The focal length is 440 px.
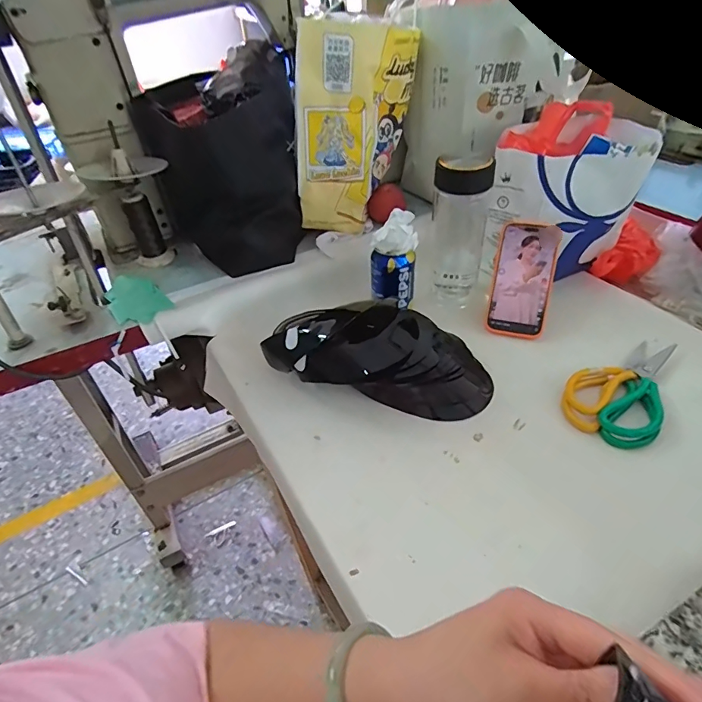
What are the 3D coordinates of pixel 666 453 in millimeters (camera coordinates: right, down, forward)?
(351, 114, 489)

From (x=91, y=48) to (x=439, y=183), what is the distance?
1.764 ft

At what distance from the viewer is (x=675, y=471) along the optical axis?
47.5 cm

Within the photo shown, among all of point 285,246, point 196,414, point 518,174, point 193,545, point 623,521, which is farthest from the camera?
point 196,414

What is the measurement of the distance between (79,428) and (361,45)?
4.759 feet

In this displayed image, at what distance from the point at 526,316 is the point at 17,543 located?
4.629 feet

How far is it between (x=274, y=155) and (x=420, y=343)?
15.17 inches

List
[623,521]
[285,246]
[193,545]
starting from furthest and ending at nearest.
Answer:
[193,545], [285,246], [623,521]

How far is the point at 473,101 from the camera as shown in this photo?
2.359ft

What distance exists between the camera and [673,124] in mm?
1013

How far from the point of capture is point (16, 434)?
1.490 m

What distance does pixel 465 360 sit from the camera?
56.7cm

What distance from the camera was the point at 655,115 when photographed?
3.118ft

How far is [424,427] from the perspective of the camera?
52.3 cm

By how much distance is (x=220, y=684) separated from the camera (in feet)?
0.942

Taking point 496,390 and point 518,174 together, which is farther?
point 518,174

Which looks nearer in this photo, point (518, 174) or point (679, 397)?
point (679, 397)

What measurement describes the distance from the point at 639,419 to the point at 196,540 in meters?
1.082

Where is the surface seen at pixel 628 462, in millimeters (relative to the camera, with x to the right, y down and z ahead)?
(305, 122, 484)

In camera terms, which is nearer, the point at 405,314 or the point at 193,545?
the point at 405,314

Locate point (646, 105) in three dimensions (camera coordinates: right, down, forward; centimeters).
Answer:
(62.6, -52.0, 93.2)

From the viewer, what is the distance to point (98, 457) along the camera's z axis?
140.7 centimetres

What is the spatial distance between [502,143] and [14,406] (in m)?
1.782
